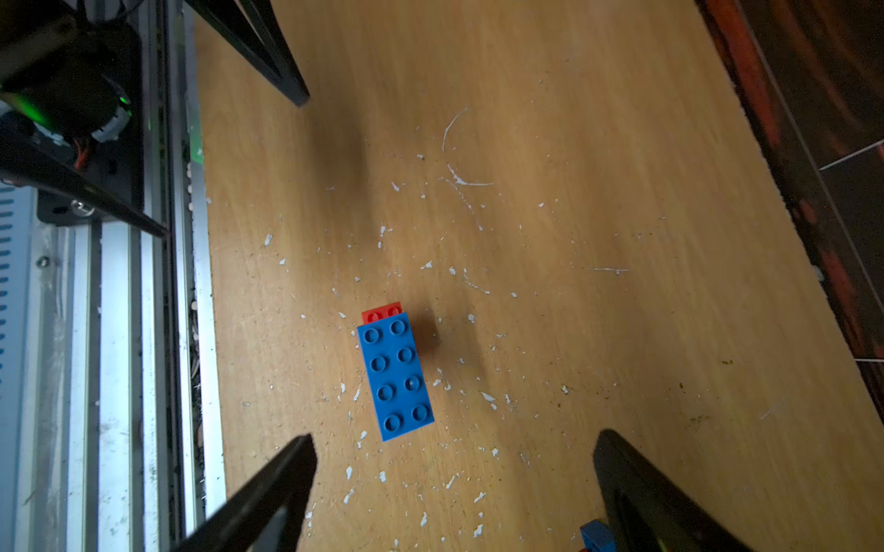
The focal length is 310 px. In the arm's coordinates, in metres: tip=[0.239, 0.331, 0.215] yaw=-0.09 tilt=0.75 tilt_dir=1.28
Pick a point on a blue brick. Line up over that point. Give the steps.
Blue brick: at (400, 397)
Spot straight below the gripper: (421, 409)
Gap right in the picture ≈ -0.013 m
Gap up in the picture ≈ 0.006 m
Picture right, in the arm's axes = (cos(yaw), sin(yaw)) = (cos(-0.09), sin(-0.09)) = (0.996, -0.090)
Picture up, in the arm's axes = (-sin(yaw), cos(yaw)) = (0.090, 0.996)
Move = gap right * picture right + gap up * picture up = -0.013 * (0.996, -0.090) + 0.006 * (0.090, 0.996) = (-0.012, 0.007) m
Target = tip + move = (0.239, 0.331) + (-0.012, 0.007) = (0.227, 0.338) m
Distance to move = sqrt((-0.012)^2 + 0.007^2) = 0.014 m
Lined up before the move (within 0.02 m)? 0.014 < 0.02, so yes
